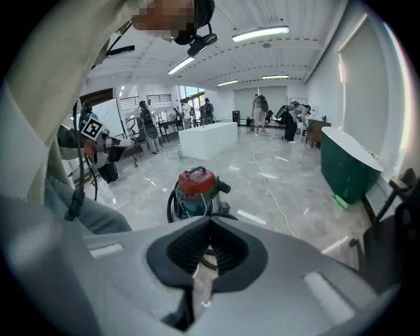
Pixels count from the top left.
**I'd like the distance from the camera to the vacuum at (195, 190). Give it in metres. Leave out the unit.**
0.55

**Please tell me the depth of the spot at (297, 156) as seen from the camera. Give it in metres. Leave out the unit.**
1.61

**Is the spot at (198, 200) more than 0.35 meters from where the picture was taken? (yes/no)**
Yes

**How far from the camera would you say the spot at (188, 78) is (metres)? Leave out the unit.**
3.73

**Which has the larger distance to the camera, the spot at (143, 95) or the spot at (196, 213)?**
spot at (143, 95)

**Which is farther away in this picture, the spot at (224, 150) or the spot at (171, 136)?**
spot at (171, 136)

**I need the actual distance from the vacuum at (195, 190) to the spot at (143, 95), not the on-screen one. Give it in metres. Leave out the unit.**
4.53

